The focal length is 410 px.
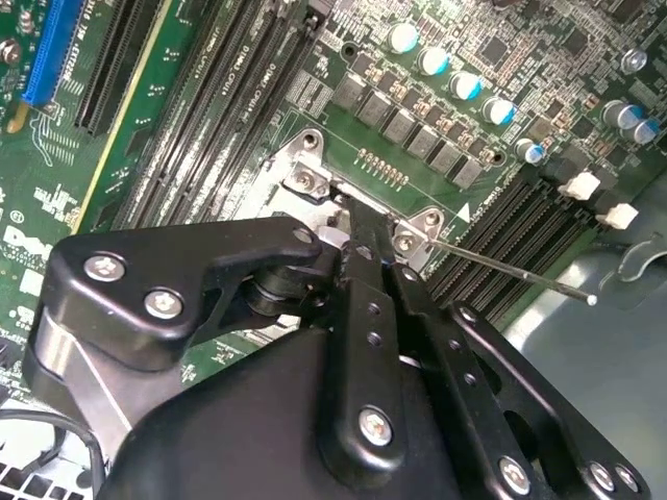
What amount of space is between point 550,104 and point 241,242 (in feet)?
0.40

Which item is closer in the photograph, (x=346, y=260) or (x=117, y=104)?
(x=346, y=260)

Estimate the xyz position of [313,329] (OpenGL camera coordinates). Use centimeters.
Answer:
(-0.4, -1.8, -8.9)

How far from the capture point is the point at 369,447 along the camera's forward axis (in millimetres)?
59

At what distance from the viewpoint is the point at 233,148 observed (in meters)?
0.15

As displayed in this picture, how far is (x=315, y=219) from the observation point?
0.517 feet

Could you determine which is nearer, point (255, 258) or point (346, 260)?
point (255, 258)

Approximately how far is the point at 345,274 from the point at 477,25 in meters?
0.10

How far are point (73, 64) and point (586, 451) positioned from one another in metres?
0.18

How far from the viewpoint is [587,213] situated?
0.15m

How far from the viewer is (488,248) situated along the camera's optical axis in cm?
16.9

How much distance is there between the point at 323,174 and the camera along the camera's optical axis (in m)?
0.15

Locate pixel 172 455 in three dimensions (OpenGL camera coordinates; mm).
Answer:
(-21, -27, -53)

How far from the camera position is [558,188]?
0.15 m

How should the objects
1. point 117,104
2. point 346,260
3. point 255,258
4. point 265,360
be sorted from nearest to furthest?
point 265,360
point 255,258
point 346,260
point 117,104

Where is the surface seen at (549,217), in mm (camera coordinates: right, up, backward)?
(86, 12, -161)

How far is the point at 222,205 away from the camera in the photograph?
0.16 meters

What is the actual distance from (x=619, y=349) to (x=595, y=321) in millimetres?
15

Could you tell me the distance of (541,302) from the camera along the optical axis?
18.1 centimetres

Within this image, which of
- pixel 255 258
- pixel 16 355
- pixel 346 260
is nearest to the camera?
pixel 255 258

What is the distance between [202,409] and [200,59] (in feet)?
0.39

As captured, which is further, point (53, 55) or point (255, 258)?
point (53, 55)
